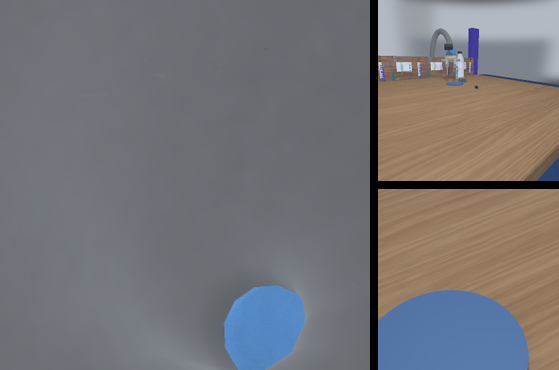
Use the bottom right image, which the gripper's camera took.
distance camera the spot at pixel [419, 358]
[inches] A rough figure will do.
9 in
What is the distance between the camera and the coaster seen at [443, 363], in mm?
213 mm
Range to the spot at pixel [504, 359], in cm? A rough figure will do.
21 cm
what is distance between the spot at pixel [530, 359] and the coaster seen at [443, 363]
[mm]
47 mm
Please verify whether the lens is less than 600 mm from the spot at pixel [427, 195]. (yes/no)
yes
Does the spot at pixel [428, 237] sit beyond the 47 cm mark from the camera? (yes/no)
no
